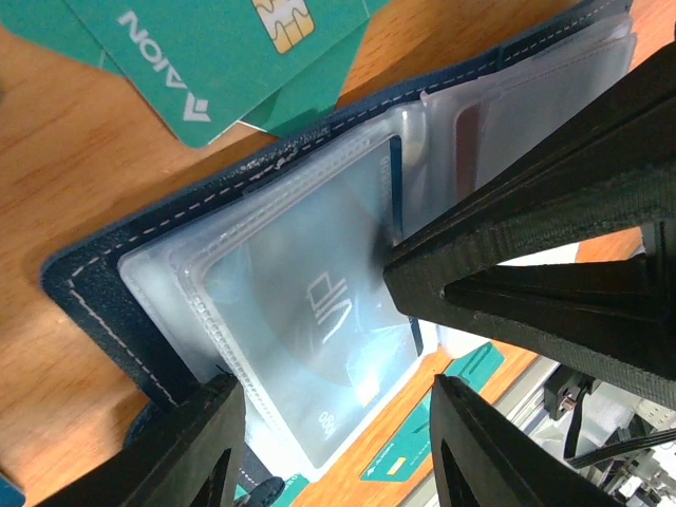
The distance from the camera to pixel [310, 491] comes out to 15.9 centimetres.
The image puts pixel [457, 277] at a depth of 9.3 centimetres.
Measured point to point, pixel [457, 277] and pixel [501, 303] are 1.5 centimetres apart.
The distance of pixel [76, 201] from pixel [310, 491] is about 14.2 centimetres.
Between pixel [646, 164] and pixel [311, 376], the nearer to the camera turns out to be pixel [646, 164].
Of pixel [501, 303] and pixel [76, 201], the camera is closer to pixel [76, 201].
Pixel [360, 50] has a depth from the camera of 8.3 centimetres.
